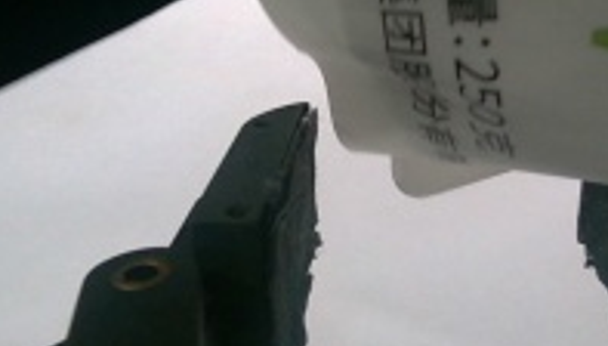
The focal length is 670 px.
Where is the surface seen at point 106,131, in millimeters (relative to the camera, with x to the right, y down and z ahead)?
(-103, -23, 370)

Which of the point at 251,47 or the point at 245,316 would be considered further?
the point at 251,47

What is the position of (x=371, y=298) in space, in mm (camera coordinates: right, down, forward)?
(23, 41, 226)

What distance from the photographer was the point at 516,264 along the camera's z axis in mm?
226

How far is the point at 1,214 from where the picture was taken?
31.6 centimetres

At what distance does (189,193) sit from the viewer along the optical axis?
30.3cm

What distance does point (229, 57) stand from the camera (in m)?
0.434

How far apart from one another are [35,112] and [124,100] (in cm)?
5.2

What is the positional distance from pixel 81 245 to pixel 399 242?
0.128 metres

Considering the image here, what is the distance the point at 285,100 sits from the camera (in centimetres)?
36.5

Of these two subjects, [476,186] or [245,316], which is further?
[476,186]

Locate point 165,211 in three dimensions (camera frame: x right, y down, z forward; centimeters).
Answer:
(-5.7, 1.6, 29.4)

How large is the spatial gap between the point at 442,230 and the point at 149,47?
0.292 meters

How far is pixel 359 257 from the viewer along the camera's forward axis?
9.63 inches

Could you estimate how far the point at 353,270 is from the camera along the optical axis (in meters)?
0.240

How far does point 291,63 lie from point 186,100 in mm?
67

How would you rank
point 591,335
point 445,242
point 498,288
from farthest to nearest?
point 445,242, point 498,288, point 591,335

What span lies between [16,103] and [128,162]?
4.99 inches

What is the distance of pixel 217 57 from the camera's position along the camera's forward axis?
437 mm

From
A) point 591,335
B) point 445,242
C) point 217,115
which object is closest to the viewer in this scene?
point 591,335

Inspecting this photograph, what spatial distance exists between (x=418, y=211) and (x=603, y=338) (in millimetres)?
88

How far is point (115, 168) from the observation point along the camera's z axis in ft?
1.095
